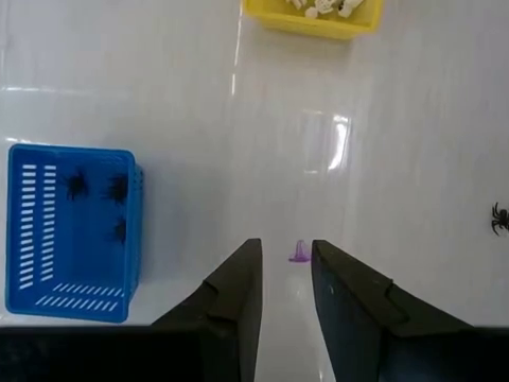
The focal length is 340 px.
(1) Is the black spider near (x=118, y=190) neither left of the centre nor in the exact middle of the photo? Answer in JSON.
Solution: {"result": "no"}
(2) If the black spider were pushed to the right in the image, would it end up nearer the photo's centre? Answer in JSON.
Solution: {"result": "yes"}
